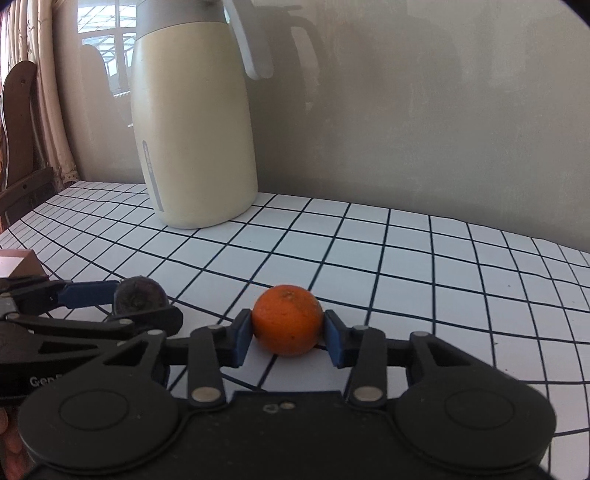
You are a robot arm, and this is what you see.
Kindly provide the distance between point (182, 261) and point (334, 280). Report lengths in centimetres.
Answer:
approx. 13.6 centimetres
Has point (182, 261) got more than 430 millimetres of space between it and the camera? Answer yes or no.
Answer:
no
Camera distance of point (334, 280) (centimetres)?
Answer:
approx. 20.6 centimetres
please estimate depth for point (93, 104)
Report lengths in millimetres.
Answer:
approx. 424 millimetres
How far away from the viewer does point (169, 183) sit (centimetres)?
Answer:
approx. 24.9 centimetres
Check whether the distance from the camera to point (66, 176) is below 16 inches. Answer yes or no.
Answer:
no
